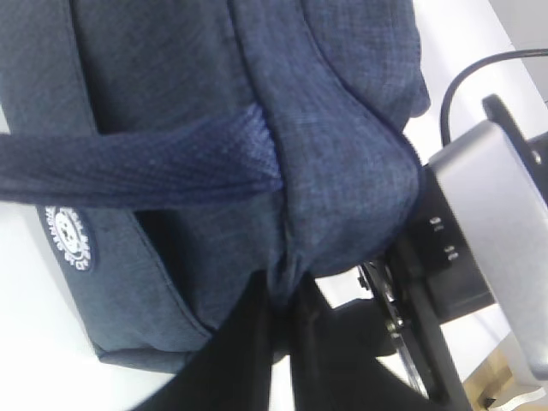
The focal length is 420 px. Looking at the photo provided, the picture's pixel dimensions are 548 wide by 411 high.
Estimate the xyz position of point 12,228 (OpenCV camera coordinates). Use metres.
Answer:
(-0.164, 0.023, 0.266)

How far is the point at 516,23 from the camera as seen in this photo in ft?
1.96

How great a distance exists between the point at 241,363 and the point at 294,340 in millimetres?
21

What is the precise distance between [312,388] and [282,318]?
0.124 feet

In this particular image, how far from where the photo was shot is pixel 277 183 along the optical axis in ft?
0.31

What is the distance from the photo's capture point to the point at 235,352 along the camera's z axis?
0.08 metres

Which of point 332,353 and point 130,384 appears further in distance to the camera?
point 130,384

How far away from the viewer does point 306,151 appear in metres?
0.09

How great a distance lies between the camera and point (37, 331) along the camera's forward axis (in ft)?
0.84

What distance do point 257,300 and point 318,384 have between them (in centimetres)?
3.2

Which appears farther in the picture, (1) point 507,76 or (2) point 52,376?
(1) point 507,76

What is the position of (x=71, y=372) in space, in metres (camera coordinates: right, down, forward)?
(-0.123, 0.110, 0.258)

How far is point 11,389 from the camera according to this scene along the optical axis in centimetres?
24.3

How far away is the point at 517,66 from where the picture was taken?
582mm

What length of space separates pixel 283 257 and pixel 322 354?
0.098 feet

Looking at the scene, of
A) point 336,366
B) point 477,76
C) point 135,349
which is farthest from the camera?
point 477,76

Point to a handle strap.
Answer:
(145, 163)

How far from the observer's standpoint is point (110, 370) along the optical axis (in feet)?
0.88
